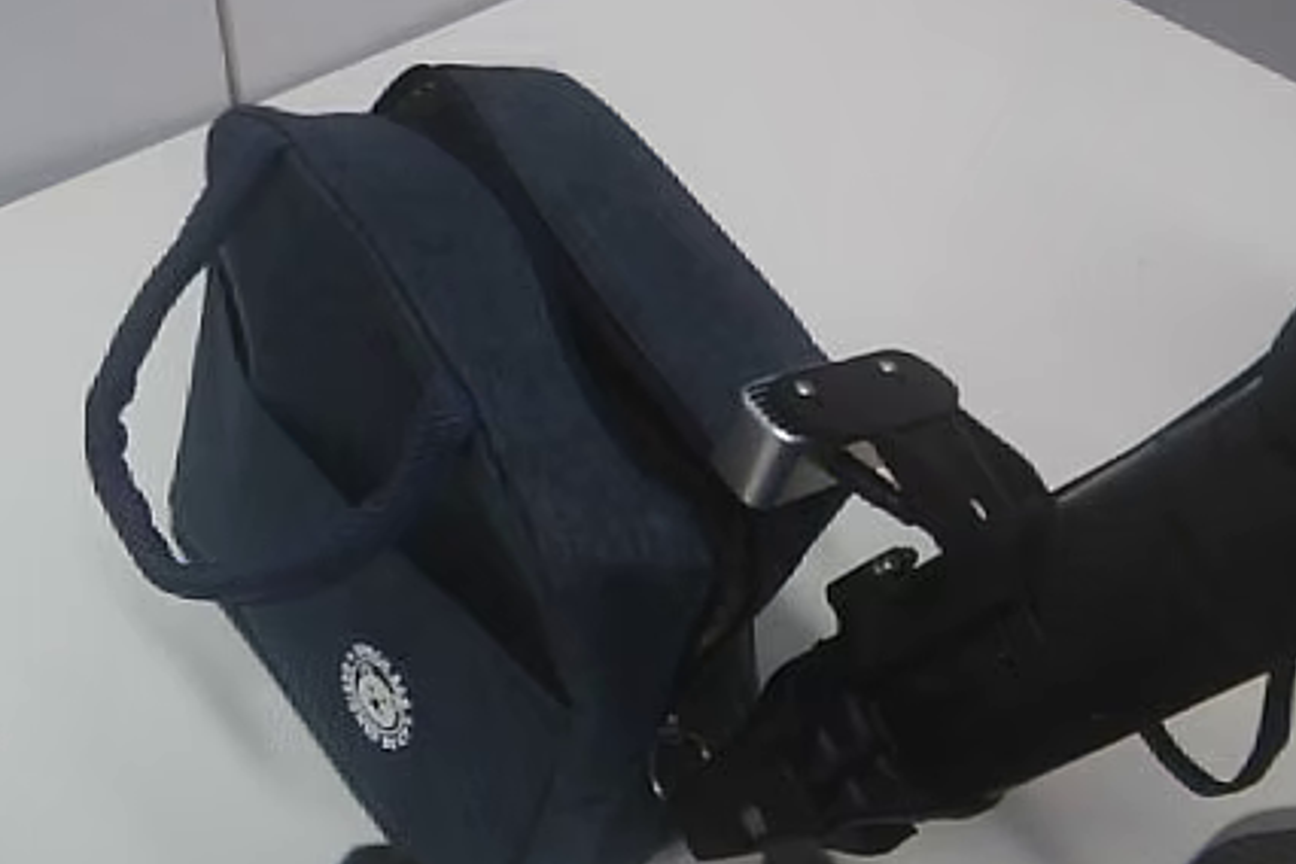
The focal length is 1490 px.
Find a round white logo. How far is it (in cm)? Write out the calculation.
Position in the image: (381, 692)
Edge pixels: (360, 644), (395, 751)
Span in pixels = √((395 - 360)² + (751 - 644)²) = 113 px
Actual span ≈ 3.5 cm
Depth = focal length × actual span / span in pixels = 1490 × 3.5 / 113 = 46.2 cm
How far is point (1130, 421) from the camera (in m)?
0.641
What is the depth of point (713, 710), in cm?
41.3
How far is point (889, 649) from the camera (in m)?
0.374
